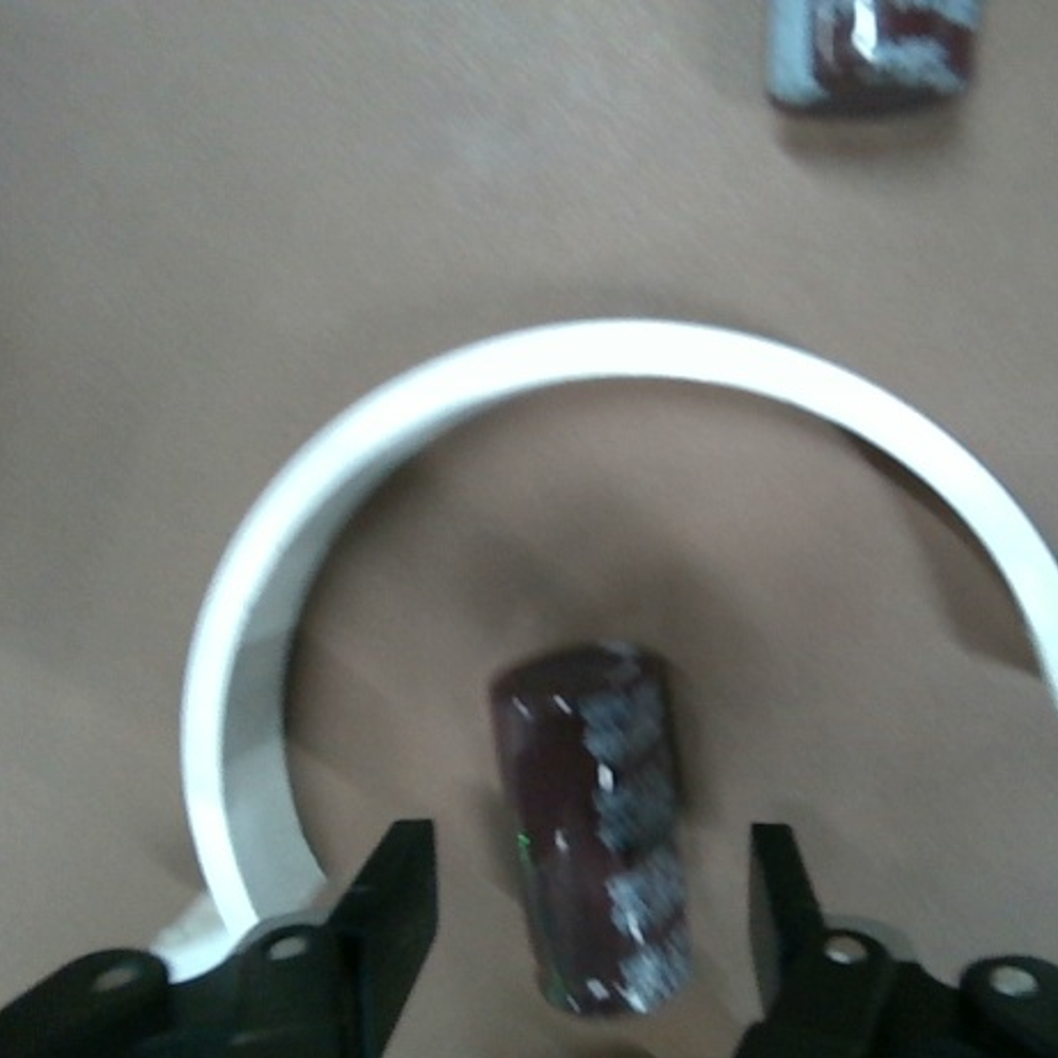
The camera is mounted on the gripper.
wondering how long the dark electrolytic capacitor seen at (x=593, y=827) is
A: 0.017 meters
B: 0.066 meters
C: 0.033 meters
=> B
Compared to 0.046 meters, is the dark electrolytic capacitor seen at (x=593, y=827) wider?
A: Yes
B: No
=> B
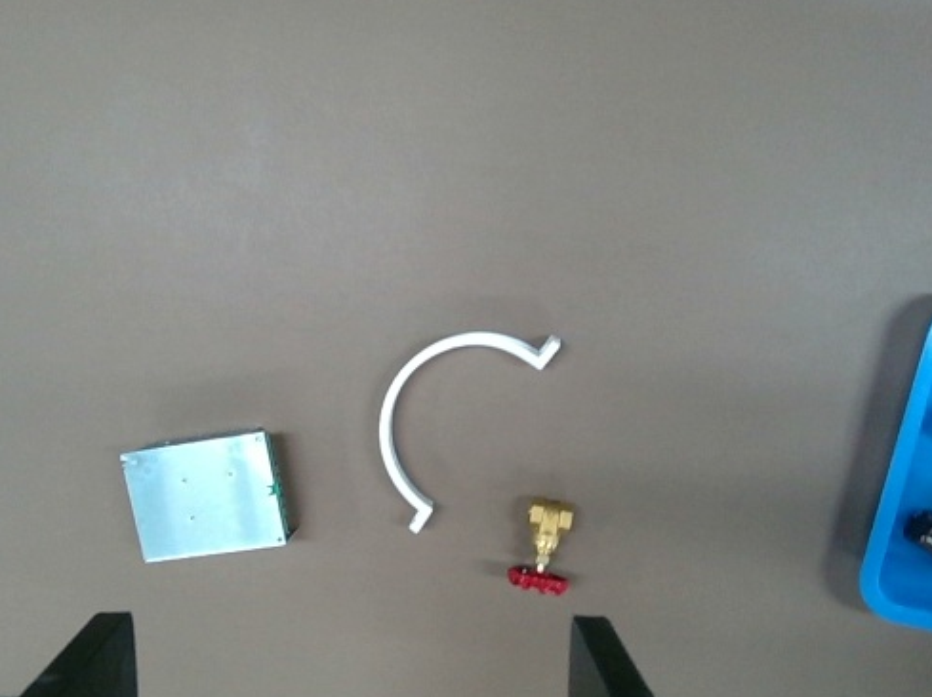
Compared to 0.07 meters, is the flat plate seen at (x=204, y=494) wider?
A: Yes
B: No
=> A
